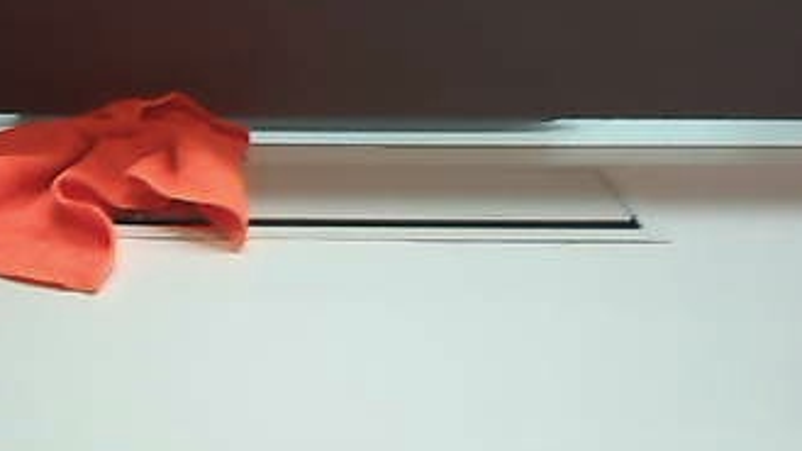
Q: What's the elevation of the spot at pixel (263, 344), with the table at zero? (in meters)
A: Roughly 0.000m
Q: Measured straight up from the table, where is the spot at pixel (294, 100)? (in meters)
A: Roughly 0.032m
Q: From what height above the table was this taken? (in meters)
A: Roughly 0.234m
